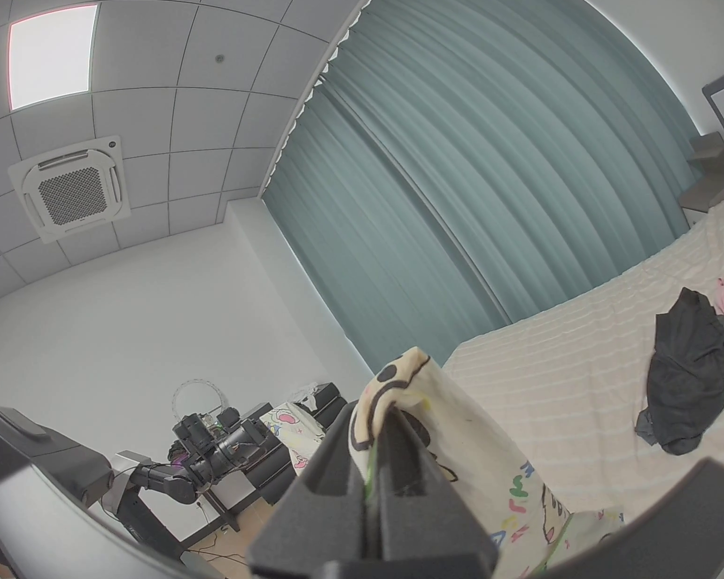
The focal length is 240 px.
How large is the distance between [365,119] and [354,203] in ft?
2.28

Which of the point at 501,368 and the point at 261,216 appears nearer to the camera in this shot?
the point at 501,368

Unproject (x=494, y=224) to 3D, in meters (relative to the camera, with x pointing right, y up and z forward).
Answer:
(0.840, 0.403, 1.386)

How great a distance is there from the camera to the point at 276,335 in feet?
8.67

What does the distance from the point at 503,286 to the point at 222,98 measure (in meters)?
2.55

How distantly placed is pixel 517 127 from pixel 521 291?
3.343 ft

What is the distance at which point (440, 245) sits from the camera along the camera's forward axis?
5.498 ft

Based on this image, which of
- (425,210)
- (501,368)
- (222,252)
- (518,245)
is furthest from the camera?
(222,252)

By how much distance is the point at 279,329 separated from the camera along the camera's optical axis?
269.3 centimetres

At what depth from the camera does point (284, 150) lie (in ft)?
7.78

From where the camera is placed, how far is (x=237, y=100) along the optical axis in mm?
1536

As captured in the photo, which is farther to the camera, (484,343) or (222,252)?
(222,252)

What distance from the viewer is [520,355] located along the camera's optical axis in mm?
968

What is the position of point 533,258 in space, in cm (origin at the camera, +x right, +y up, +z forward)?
(105.9, 18.4, 130.3)

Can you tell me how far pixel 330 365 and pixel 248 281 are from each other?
4.483ft

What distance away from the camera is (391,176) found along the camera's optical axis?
1.71 meters

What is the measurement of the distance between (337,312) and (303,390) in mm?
923

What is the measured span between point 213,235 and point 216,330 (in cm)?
123.5

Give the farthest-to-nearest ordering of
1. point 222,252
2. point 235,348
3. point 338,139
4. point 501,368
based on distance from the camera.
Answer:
point 222,252
point 235,348
point 338,139
point 501,368

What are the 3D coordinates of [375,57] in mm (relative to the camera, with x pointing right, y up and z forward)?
(101, 1752, 1371)

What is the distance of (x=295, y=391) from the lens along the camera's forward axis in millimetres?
2445

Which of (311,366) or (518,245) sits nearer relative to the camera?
(518,245)

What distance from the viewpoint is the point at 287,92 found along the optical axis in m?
1.75
